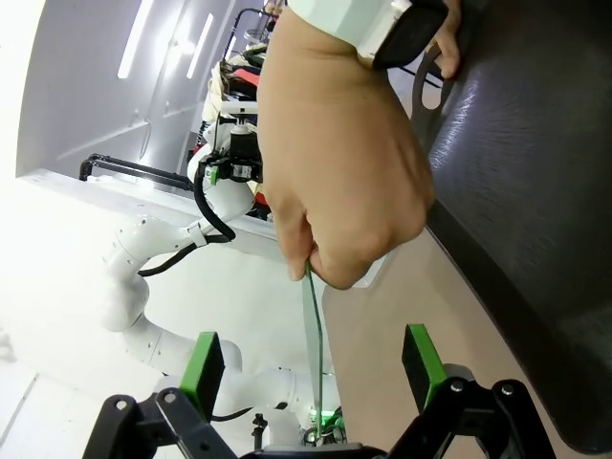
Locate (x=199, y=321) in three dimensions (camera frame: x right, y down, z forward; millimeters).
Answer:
(-662, 523, 2014)

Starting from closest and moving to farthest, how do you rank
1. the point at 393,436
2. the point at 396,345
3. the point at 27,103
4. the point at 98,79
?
the point at 393,436
the point at 396,345
the point at 27,103
the point at 98,79

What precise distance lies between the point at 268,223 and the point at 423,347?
2.10m

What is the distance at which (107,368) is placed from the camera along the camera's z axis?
86.17 inches

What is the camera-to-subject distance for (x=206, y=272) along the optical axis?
1880mm

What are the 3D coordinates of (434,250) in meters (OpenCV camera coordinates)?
(0.187, 0.019, 0.479)

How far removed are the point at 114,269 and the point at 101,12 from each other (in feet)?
7.32

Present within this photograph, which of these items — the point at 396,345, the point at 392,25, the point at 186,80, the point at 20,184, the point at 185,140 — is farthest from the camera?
the point at 185,140

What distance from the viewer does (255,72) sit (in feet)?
5.03

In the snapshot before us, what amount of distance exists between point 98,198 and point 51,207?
325 mm

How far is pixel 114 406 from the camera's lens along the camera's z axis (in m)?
0.09

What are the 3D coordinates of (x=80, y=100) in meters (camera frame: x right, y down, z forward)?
(-1.694, -1.021, 2.049)

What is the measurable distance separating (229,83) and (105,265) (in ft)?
4.20

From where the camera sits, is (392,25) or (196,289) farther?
(196,289)

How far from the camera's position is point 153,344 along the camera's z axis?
765 mm

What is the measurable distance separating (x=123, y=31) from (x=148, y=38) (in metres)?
0.61

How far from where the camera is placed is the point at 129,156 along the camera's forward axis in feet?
11.45

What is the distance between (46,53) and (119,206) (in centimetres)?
108.8

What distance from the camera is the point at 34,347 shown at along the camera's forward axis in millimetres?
2102

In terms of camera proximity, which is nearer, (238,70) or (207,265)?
(238,70)

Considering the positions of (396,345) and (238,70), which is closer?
(396,345)

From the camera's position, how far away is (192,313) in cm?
198.7

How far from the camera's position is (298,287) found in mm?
1949
